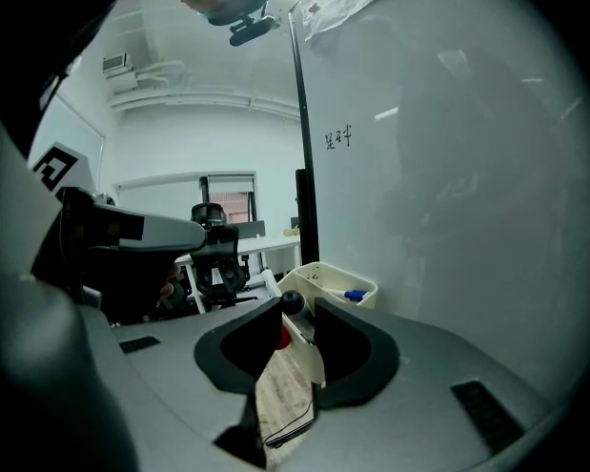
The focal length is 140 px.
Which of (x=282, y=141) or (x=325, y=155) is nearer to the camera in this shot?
(x=325, y=155)

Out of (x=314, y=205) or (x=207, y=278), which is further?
(x=207, y=278)

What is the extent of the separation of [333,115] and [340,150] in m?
0.056

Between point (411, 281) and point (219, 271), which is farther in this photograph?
point (219, 271)

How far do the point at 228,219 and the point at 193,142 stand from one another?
52.59 inches

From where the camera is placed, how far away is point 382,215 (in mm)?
142

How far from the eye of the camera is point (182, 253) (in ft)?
0.347

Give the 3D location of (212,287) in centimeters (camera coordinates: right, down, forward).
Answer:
(-77.0, 48.1, 120.1)

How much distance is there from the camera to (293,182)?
2.473 meters

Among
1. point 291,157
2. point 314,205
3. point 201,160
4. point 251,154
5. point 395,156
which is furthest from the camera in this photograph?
point 291,157

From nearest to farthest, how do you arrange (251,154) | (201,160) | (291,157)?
(201,160) → (251,154) → (291,157)

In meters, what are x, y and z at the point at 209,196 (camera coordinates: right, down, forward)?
(-1.359, -0.611, 2.046)

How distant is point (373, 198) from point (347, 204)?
38 millimetres

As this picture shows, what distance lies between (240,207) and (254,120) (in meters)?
1.509

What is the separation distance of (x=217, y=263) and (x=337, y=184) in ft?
4.745

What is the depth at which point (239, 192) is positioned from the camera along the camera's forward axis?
88.59 inches

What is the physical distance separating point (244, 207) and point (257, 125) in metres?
1.430

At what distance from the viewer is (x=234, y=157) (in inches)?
78.23

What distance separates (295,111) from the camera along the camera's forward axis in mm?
2025

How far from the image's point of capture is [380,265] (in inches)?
6.04

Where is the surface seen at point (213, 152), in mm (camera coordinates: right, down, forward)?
(-1237, -1265, 1833)

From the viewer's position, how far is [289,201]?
2482 mm

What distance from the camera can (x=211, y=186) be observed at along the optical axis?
6.645ft
